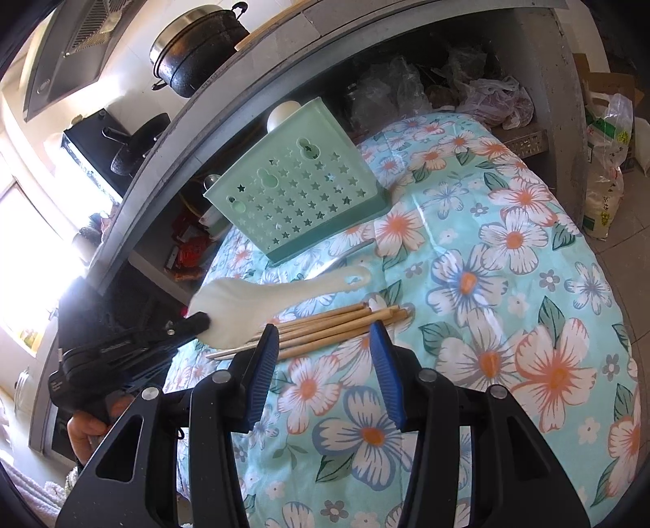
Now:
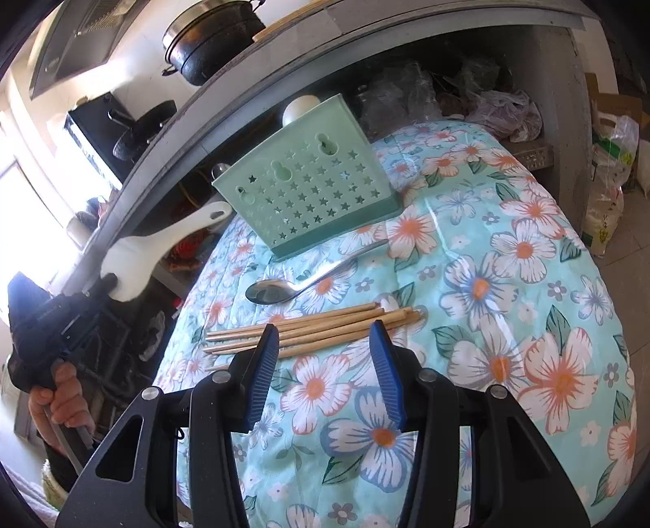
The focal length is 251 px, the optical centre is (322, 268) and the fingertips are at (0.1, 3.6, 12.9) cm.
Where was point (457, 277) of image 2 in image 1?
[444, 272]
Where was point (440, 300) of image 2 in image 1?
[427, 297]
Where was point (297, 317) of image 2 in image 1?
[291, 320]
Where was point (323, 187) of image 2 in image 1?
[310, 191]
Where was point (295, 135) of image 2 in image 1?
[277, 142]
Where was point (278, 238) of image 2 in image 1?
[272, 243]
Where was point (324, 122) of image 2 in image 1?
[304, 127]
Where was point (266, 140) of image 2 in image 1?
[250, 149]
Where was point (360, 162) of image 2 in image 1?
[343, 163]
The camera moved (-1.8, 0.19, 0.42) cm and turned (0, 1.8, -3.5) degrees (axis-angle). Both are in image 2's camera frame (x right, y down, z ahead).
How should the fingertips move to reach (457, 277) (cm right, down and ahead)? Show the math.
Same point in image 1: (444, 272)
Lens distortion: too large to triangulate
Depth ≈ 18.1 cm
Right of the camera ≈ 10.9 cm
Down from the camera ≈ 0.7 cm
From the fingertips = (right, down, depth) − fingertips = (10.9, 0.7, 18.1) − (0.1, 3.6, 12.9) = (10.8, -2.9, 5.2) cm
If I closed now, would that point be between the fingertips? no
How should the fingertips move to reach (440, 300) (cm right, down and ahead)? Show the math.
Same point in image 1: (427, 297)
Lens distortion: too large to triangulate
Depth ≈ 17.7 cm
Right of the camera ≈ 9.2 cm
Down from the camera ≈ 2.5 cm
From the fingertips = (right, down, depth) − fingertips = (9.2, 2.5, 17.7) − (0.1, 3.6, 12.9) = (9.1, -1.1, 4.8) cm
If I closed now, would that point be between the fingertips? no
